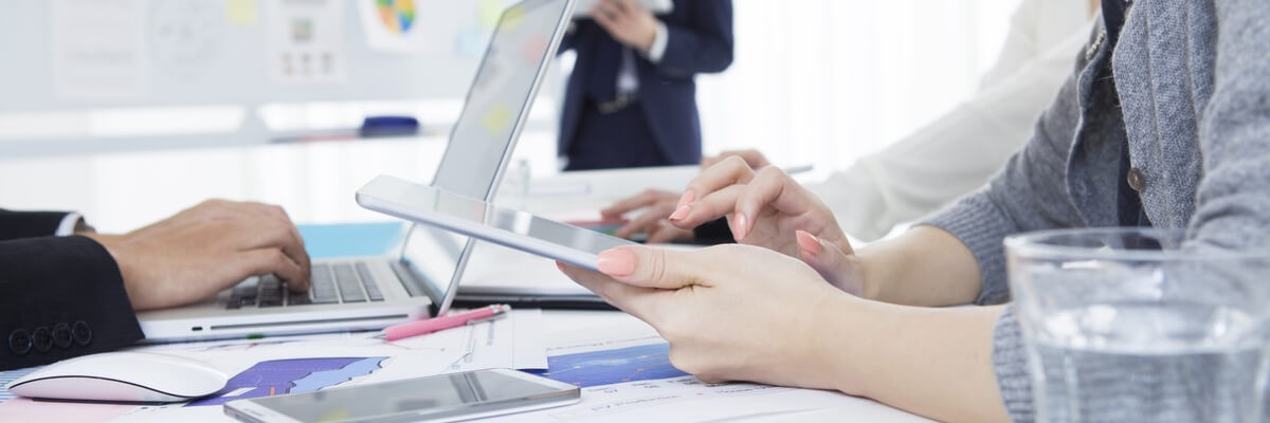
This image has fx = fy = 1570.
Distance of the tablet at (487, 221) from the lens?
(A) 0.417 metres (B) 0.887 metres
B
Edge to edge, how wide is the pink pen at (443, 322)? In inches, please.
0.3 inches.
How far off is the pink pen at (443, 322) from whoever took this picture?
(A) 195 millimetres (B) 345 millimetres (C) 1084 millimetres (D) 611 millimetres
C
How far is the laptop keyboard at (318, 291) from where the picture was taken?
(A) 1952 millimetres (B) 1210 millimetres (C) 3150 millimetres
B
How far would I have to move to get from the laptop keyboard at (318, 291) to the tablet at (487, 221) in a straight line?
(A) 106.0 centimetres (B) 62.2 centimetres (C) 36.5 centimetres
C
